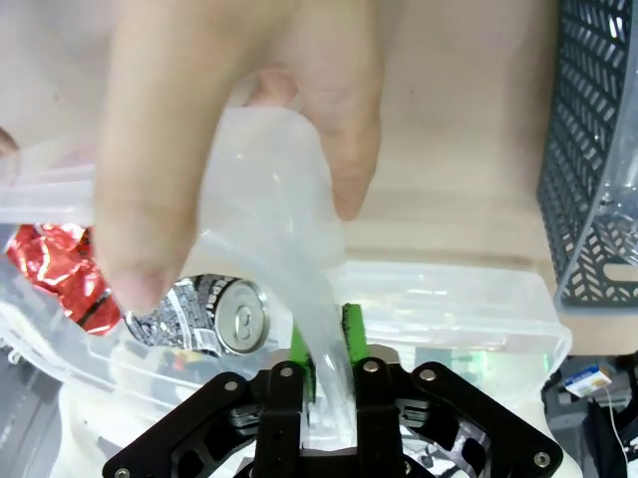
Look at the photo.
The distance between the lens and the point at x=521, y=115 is 0.26 meters.
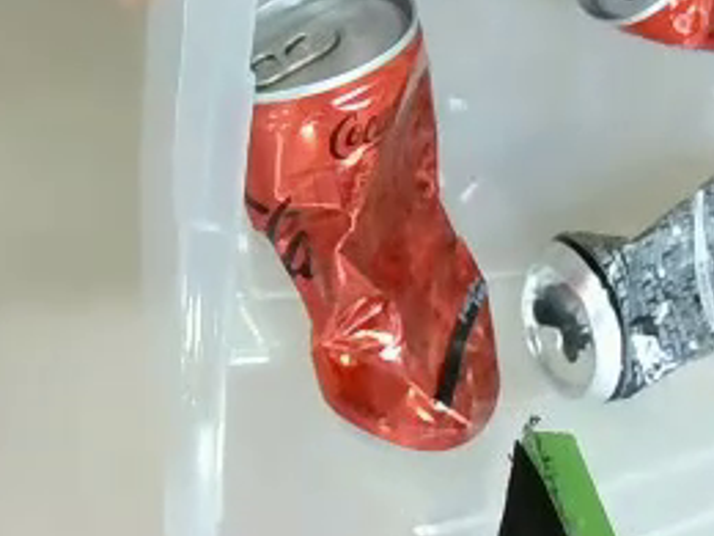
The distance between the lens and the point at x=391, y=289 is 0.25 meters.
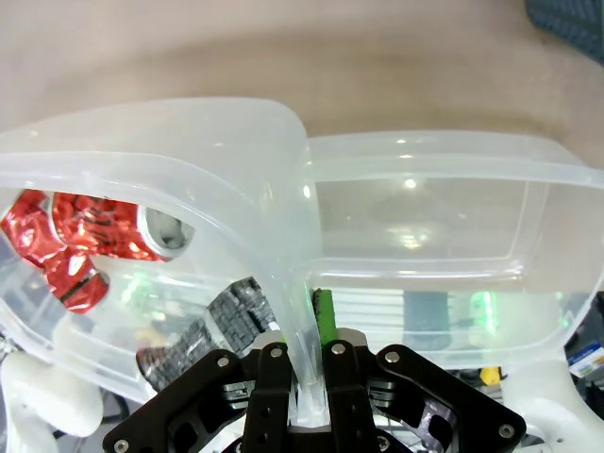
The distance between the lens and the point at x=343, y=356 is 0.11 meters.
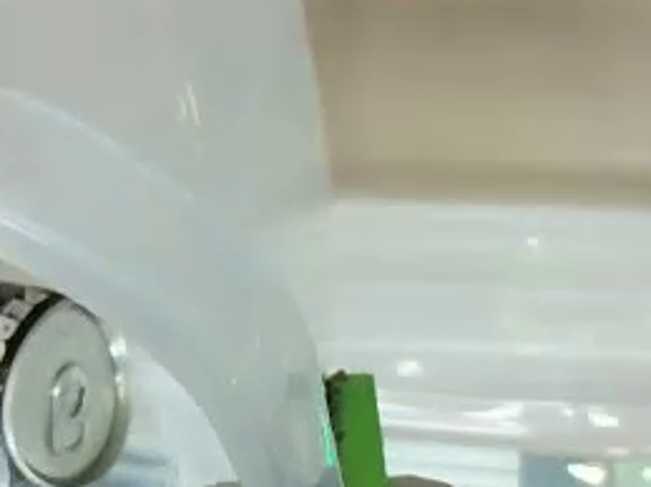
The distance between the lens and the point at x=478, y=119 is 0.37 meters.
